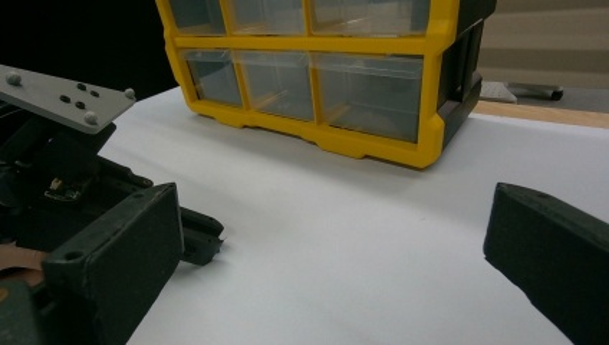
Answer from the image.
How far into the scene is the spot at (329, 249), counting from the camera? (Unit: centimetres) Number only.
22.4
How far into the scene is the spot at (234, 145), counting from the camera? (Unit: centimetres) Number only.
38.9
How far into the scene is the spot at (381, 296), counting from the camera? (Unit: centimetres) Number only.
18.8
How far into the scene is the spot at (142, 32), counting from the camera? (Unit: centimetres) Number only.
91.8
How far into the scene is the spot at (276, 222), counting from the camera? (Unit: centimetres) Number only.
25.7
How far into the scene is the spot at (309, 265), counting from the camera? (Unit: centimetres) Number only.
21.5
